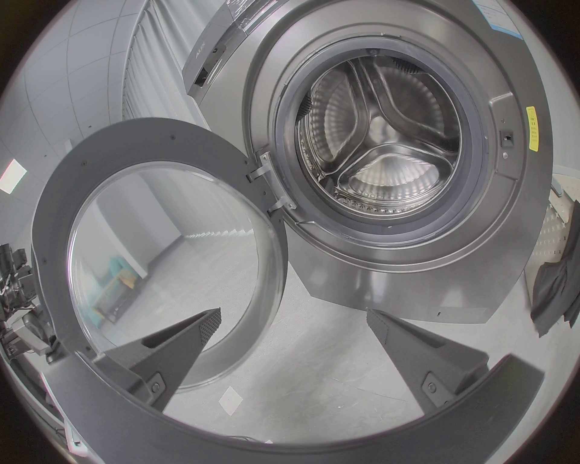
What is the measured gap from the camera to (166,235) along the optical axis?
2438mm

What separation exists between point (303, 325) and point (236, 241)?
3.805ft

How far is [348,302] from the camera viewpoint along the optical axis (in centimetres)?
46.7

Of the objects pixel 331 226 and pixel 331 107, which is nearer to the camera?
pixel 331 226

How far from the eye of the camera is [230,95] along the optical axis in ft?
0.742

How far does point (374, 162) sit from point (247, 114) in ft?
1.264

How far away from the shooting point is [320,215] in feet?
1.037

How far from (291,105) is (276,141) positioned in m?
0.066

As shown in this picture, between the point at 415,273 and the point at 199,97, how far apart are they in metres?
0.599

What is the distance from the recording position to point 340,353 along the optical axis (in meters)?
0.383

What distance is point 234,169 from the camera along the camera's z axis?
0.242 meters

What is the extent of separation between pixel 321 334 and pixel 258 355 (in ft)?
0.819

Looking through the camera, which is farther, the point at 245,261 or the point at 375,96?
the point at 245,261

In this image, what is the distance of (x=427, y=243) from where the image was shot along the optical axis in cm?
21.2

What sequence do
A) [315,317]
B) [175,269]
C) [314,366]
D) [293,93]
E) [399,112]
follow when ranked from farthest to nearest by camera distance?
[175,269] > [315,317] > [314,366] > [399,112] > [293,93]

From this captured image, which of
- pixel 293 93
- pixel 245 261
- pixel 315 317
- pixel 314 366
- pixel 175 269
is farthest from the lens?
pixel 175 269

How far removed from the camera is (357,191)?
48.1 centimetres

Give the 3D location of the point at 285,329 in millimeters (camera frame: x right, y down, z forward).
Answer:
(-20, 371, 539)

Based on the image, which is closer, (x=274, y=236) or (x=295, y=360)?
(x=274, y=236)

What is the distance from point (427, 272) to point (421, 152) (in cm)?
33.2

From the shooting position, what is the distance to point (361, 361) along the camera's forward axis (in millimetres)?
339

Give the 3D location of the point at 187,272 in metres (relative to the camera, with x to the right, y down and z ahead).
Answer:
(-1.059, 0.417, 1.413)

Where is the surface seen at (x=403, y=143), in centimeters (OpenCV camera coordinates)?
(31.9, -24.9, 35.1)
